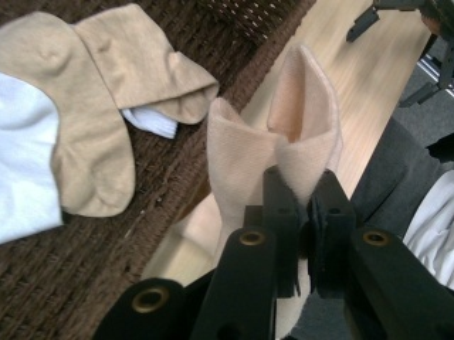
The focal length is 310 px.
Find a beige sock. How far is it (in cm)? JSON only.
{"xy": [36, 50], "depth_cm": 22.6}
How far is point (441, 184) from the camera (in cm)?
47.7
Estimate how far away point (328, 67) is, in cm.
36.5
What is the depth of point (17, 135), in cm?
23.2
